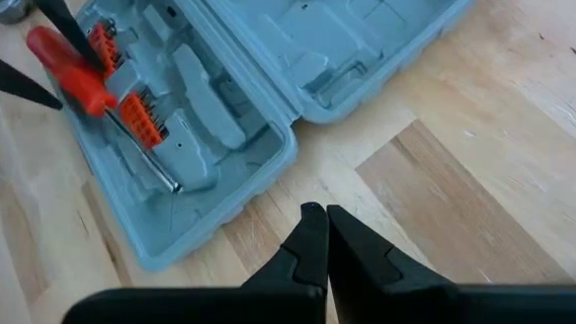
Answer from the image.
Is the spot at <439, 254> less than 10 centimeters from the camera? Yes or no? no
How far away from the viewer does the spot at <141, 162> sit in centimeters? It's roughly 22.0 centimeters from the lens.
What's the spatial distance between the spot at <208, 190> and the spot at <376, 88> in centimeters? ~11.5 centimeters
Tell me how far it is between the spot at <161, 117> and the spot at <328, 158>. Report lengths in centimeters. Roughly 11.5 centimeters in a straight line.
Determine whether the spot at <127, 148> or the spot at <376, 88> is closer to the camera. Should be the spot at <376, 88>.
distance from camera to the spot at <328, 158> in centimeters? It's 18.8 centimeters away.
